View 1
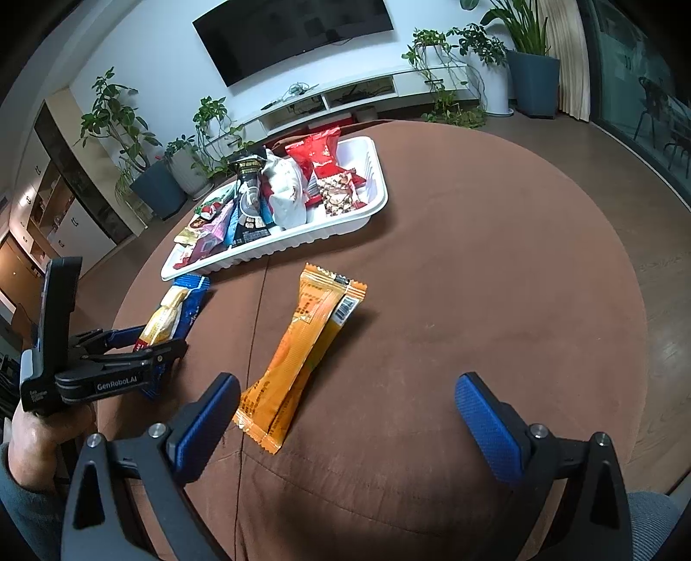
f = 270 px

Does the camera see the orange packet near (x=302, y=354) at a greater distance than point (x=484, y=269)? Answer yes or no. no
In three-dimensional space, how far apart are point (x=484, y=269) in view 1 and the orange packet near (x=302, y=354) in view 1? Close to 0.141 metres.
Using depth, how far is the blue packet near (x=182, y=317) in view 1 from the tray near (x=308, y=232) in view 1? That's roughly 0.150 metres.
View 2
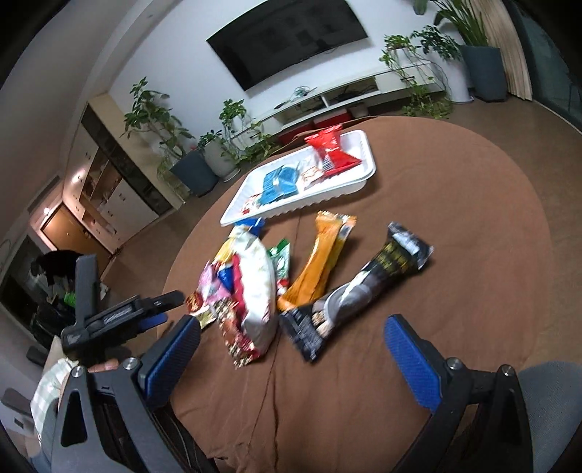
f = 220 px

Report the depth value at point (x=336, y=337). 0.186 metres from the camera.
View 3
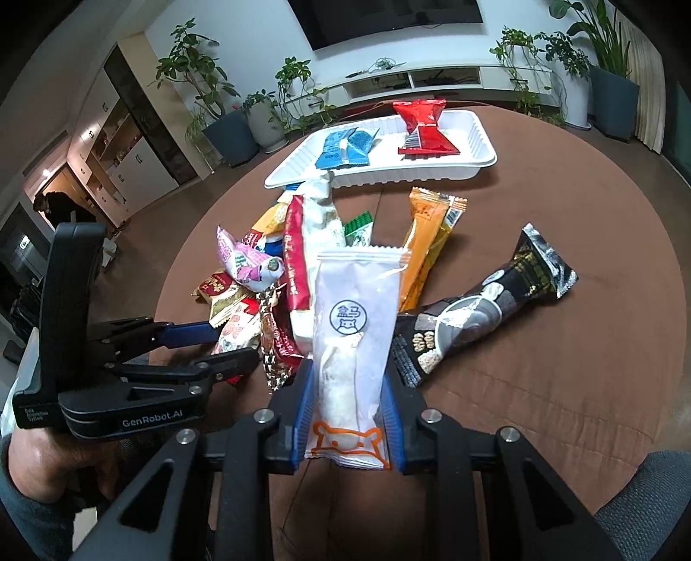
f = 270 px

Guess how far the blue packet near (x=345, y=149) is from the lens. Looks like 0.319 metres.
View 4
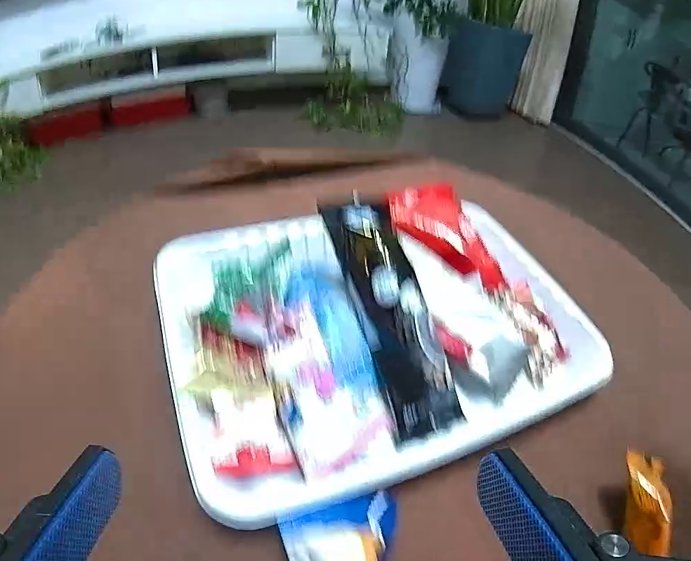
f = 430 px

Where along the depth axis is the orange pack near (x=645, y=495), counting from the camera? 0.196 metres.
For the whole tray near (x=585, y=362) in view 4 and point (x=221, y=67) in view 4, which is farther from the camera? That would be point (x=221, y=67) in view 4.
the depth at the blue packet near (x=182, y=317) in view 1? 0.225 metres.
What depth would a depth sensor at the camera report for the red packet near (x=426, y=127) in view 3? 0.278 metres from the camera.
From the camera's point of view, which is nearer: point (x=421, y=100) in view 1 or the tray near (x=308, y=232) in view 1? The closer one is the tray near (x=308, y=232) in view 1.
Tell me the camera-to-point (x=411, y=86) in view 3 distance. 1.480 metres.
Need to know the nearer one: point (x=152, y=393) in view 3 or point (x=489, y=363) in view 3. Pretty sure it's point (x=152, y=393) in view 3.
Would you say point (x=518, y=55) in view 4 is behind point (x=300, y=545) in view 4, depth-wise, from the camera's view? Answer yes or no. yes
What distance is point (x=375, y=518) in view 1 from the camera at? It's 0.104 metres away.
